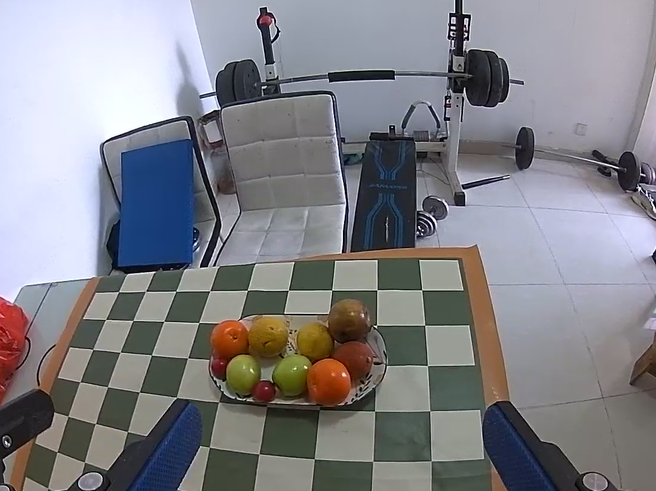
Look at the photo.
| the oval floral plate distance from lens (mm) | 602 |
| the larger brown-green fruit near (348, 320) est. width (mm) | 63 |
